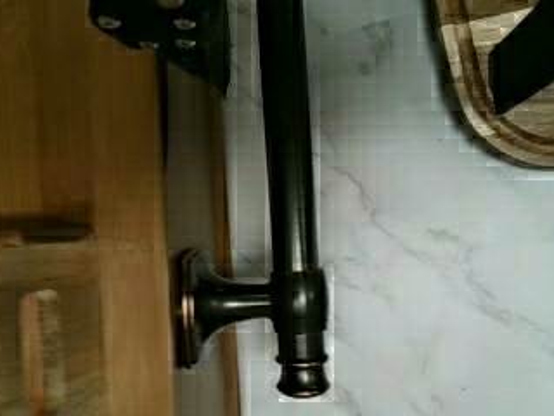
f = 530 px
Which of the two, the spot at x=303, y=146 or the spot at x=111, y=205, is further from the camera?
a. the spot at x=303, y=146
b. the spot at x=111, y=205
a
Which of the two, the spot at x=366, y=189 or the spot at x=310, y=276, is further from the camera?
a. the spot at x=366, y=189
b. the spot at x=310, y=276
a
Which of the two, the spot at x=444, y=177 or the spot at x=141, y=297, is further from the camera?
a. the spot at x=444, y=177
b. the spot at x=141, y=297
a
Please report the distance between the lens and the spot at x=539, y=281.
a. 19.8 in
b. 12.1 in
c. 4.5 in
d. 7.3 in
b
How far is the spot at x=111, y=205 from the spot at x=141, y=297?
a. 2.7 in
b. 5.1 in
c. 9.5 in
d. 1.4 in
d
